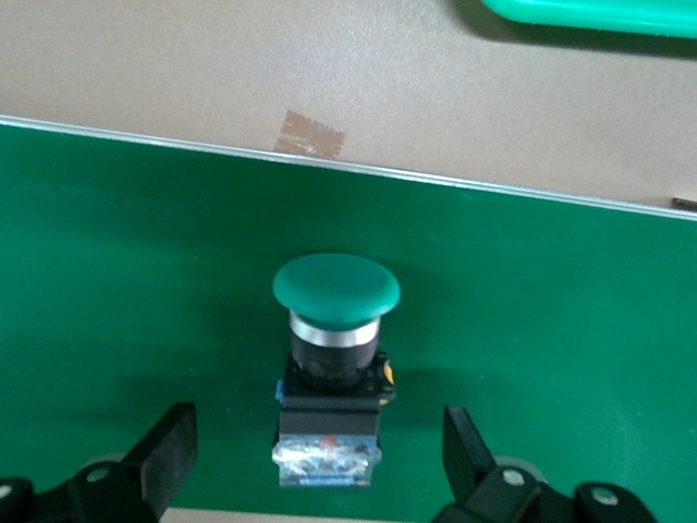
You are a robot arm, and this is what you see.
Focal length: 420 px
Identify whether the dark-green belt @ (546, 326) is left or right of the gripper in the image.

From what I can see, right.

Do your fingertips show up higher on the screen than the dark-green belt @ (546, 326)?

No.

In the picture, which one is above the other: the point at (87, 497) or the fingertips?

The fingertips appear above the point at (87, 497) in the picture.

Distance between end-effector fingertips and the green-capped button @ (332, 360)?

About 43 mm.

